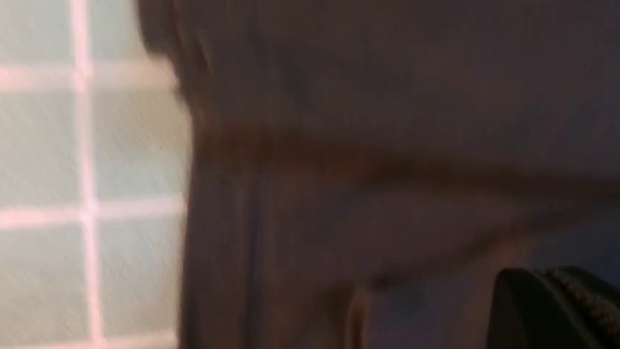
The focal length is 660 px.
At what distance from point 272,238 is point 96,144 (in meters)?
0.058

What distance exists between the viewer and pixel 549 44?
0.212 metres

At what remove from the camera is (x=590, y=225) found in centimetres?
21.9

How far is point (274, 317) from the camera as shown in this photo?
0.202m

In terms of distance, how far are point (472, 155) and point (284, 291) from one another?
0.238ft

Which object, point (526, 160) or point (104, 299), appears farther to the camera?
point (526, 160)

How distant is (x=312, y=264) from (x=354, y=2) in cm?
8.1

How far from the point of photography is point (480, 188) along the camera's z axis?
21.2 cm

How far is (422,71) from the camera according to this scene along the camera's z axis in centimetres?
20.5

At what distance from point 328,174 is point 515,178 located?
0.061 meters

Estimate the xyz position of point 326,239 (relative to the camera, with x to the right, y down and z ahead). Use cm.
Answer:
(0.5, 2.0, 20.4)

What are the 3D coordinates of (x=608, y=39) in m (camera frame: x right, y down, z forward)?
(0.097, -0.044, 0.216)

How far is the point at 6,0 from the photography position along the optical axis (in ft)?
0.585

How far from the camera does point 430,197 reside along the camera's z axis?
21.0 cm

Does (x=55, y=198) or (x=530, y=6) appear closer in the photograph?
(x=55, y=198)

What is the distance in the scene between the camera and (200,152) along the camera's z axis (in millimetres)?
191

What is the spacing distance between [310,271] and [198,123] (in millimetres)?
57

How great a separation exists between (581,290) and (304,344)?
0.369ft

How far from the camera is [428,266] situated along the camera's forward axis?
8.27 inches

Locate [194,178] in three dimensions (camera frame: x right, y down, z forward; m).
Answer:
(-0.034, 0.001, 0.191)
